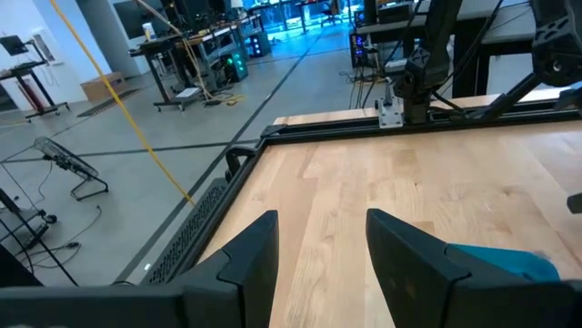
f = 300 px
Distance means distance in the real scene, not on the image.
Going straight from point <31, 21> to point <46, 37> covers 0.28 m.
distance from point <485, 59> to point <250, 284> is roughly 1.18 m
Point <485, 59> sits 0.97 m from the camera.
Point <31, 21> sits 4.93 m from the camera.
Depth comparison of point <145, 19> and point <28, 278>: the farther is point <145, 19>.
